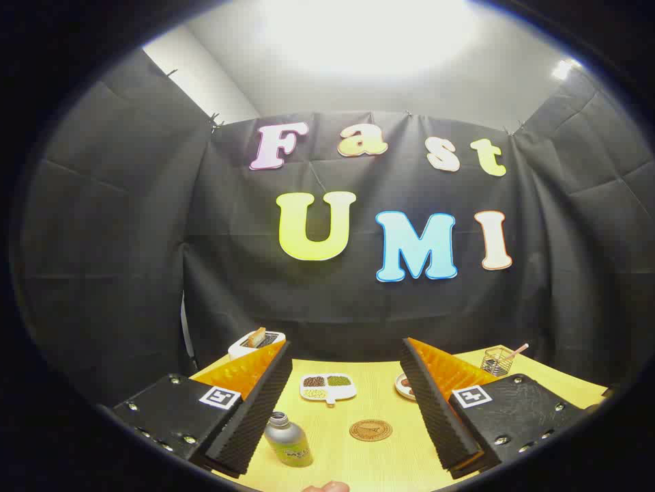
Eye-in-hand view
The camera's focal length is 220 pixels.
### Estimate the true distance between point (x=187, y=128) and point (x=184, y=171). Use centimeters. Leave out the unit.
29.7

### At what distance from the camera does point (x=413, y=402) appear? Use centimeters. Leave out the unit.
38.3

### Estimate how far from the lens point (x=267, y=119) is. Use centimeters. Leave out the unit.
99.8

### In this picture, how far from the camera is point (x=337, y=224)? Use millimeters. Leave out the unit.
822

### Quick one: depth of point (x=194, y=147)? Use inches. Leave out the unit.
35.6

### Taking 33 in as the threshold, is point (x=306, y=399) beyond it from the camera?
Nope

